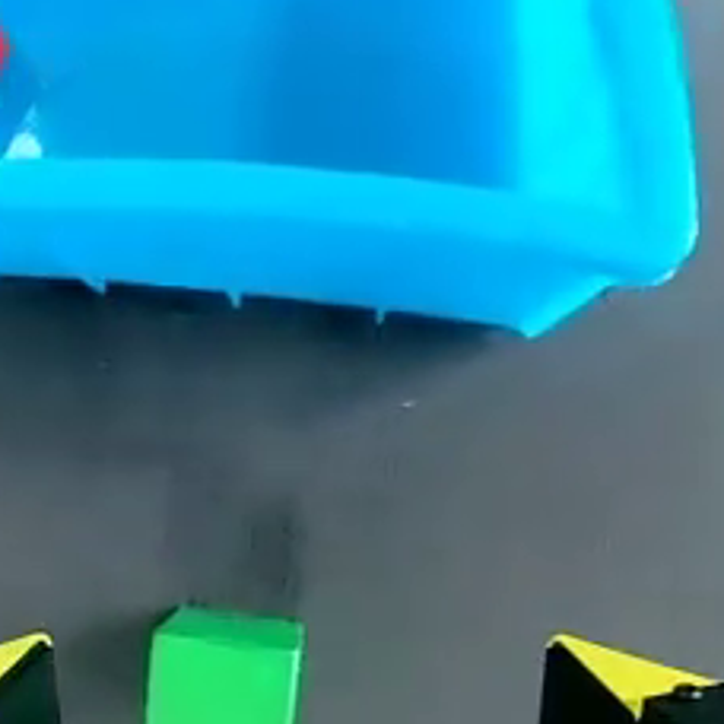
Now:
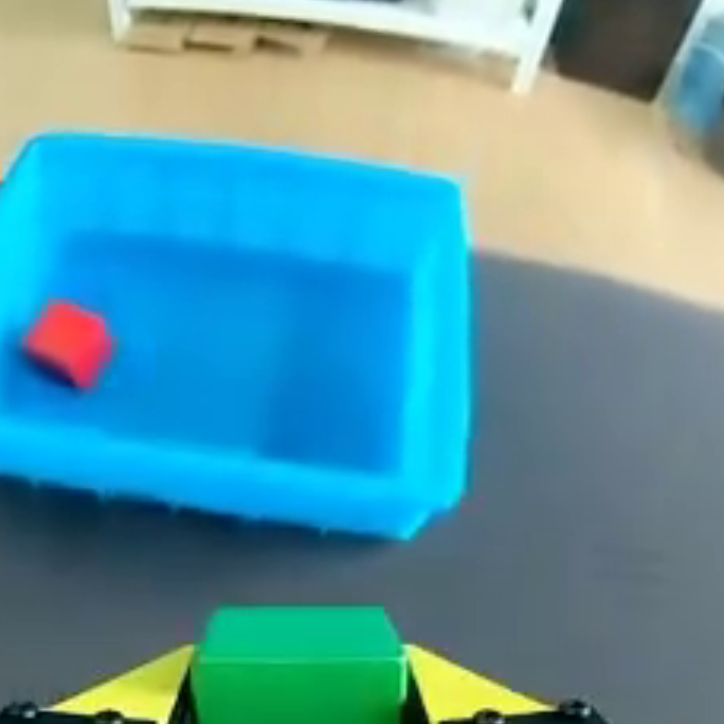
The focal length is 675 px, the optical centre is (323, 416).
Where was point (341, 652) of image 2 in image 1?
moved
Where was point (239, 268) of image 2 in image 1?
out of view
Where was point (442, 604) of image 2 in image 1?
[588, 450]
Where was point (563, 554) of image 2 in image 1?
out of view
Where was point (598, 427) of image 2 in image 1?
out of view
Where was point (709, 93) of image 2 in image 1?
out of view
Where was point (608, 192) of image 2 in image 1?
out of view
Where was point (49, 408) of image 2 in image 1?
out of view
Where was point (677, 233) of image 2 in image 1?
out of view
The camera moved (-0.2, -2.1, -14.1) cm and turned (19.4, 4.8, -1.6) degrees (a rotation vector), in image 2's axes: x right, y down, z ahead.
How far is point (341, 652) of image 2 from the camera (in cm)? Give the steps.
In image 1: it moved, so can't triangulate
Estimated depth ≈ 9.8 cm
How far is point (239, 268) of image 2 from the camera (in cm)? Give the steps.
In image 1: out of view, so can't triangulate
Estimated depth ≈ 36.4 cm
